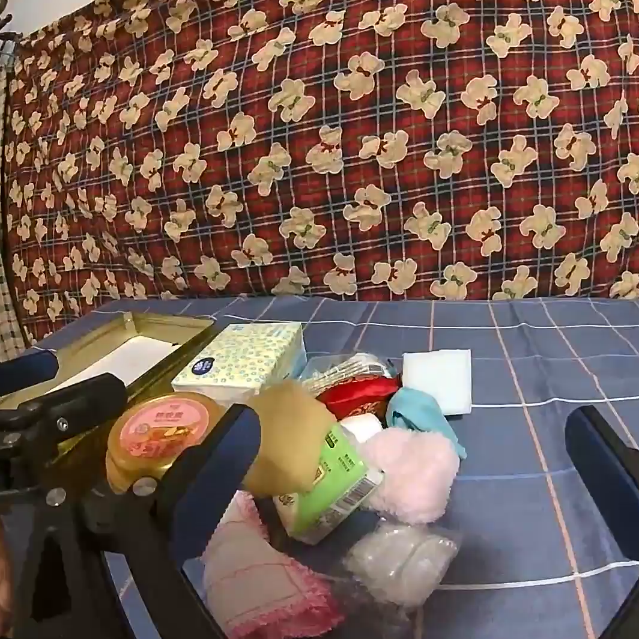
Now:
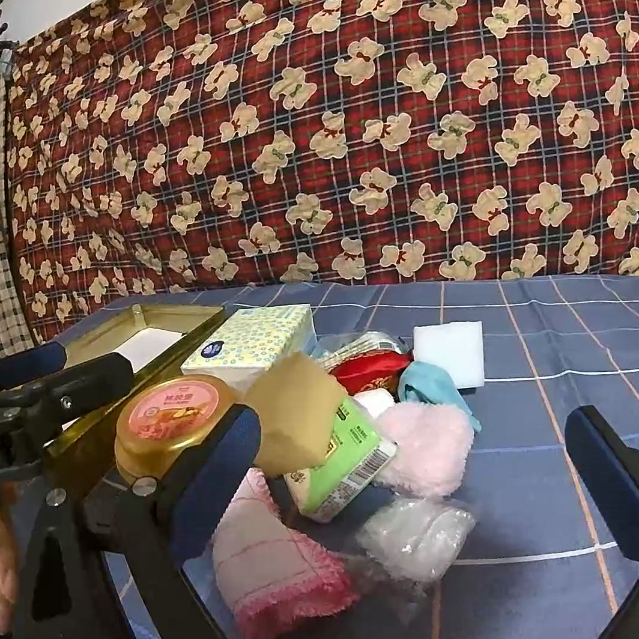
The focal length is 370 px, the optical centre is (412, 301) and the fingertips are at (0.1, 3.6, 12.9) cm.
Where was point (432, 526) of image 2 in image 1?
[415, 553]
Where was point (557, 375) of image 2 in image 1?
[543, 402]
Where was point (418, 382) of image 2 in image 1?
[406, 408]
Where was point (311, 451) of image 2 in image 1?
[299, 477]
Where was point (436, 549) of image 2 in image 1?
[419, 575]
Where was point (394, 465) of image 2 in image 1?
[380, 491]
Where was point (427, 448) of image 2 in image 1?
[413, 475]
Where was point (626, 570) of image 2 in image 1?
[605, 596]
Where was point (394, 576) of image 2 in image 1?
[378, 599]
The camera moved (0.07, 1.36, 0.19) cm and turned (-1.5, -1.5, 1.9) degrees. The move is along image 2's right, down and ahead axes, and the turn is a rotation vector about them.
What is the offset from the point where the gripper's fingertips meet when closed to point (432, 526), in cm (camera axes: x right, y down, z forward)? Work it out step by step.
Same point in image 1: (415, 553)
Lens distortion: too large to triangulate
Depth ≈ 16.6 cm
Right of the camera ≈ 1.0 cm
Down from the camera ≈ 11.7 cm
Offset = (right, down, depth) − fingertips = (1.0, 11.7, 16.6) − (0.1, 3.6, 12.9) = (0.9, 8.1, 3.7) cm
Would the fingertips close on that exact spot? no
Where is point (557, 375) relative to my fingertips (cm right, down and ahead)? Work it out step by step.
Same point in image 1: (543, 402)
Lens distortion: too large to triangulate
Depth ≈ 32.4 cm
Right of the camera ≈ 13.6 cm
Down from the camera ≈ 6.9 cm
Offset = (right, down, depth) − fingertips = (13.6, 6.9, 32.4) − (0.1, 3.6, 12.9) = (13.5, 3.3, 19.5) cm
Would the fingertips close on that exact spot? no
